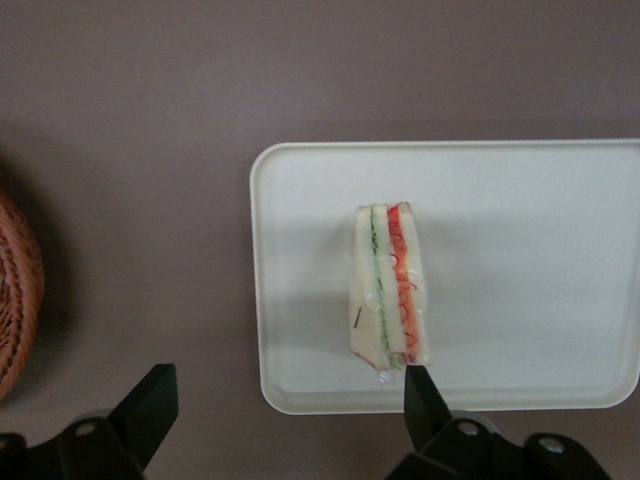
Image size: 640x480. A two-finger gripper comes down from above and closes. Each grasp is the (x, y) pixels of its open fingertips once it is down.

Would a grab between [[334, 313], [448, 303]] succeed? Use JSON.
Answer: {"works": true}

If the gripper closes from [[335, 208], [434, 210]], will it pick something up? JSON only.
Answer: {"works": false, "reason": "slips"}

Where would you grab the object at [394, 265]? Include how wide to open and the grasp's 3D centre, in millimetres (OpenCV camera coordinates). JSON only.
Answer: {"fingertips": [[335, 290], [445, 292]], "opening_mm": 88, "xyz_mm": [54, 37, 308]}

